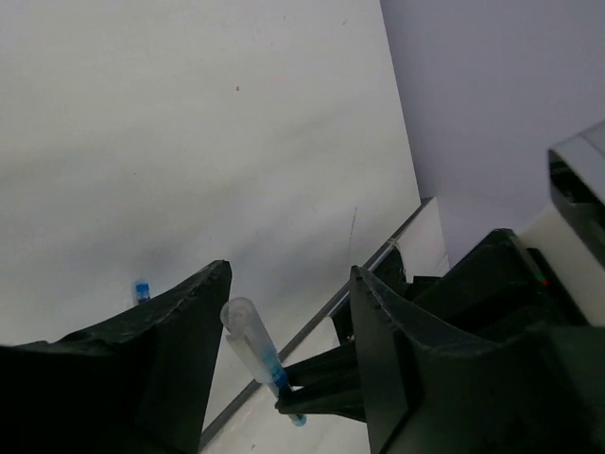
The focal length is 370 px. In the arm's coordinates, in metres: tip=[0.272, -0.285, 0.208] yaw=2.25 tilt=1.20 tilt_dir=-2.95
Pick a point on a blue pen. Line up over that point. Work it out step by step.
Blue pen: at (249, 340)
Going straight down, the gripper lands at: (96, 265)
Gap right in the image ≈ -0.011 m, after correcting for the viewing angle (in raw pixels, the point is right of the landing spot)
Gap up in the image ≈ -0.027 m
Image right, in the arm's axes = (cos(yaw), sin(yaw)) = (cos(2.25), sin(2.25)) = (-0.628, 0.778)
Image up, in the arm's axes = (-sin(yaw), cos(yaw)) = (-0.778, -0.628)
Move = gap right · image right + gap up · image up = -0.011 · (-0.628, 0.778) + (-0.027) · (-0.778, -0.628) = (0.028, 0.008) m
Target = tip + move = (0.272, -0.285) + (0.028, 0.008) = (0.300, -0.277) m
Distance to move = √(0.028² + 0.008²) = 0.029 m
Lined up before moving (within 0.02 m)? 0.029 ≥ 0.02, so no
